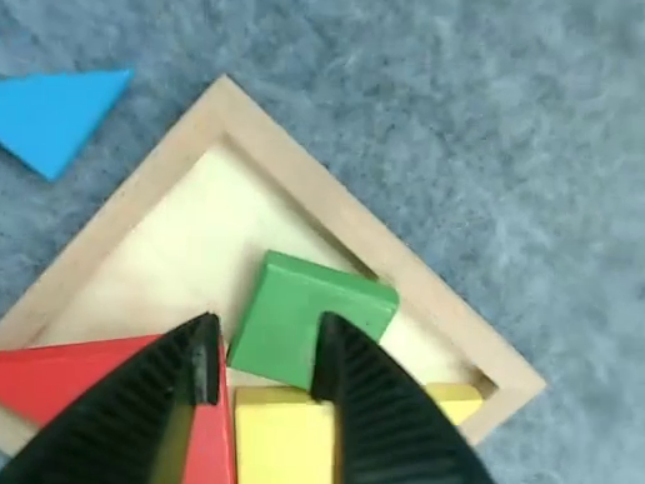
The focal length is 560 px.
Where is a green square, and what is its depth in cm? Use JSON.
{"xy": [303, 314], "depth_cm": 14.5}
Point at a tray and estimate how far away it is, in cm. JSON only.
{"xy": [223, 94], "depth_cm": 13.2}
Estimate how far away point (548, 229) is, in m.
0.150
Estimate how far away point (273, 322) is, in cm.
14.6
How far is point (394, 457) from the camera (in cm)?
8.6
